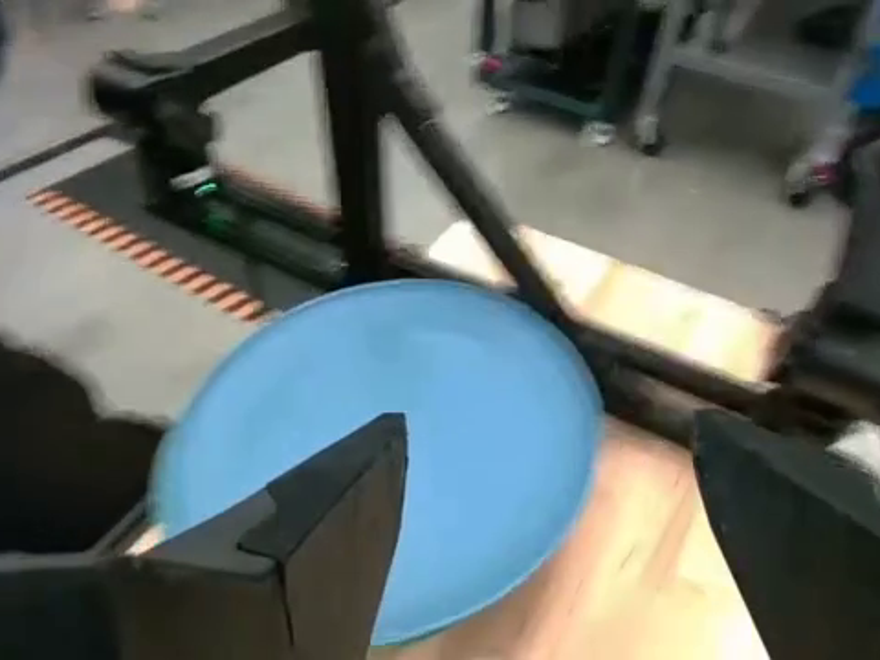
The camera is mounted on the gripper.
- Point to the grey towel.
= grey towel not found
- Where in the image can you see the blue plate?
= x=470, y=440
